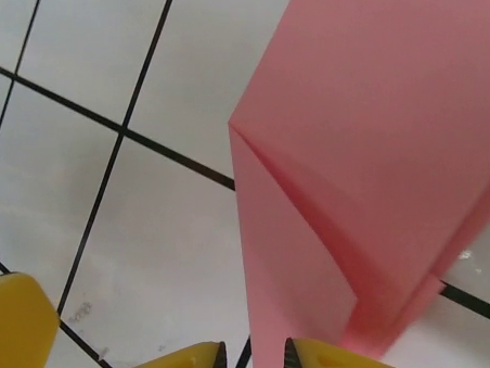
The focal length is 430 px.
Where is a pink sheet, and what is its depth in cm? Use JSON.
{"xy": [416, 53], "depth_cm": 13.4}
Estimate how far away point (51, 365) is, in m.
0.213
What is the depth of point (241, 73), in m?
0.167
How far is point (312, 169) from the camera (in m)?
0.149
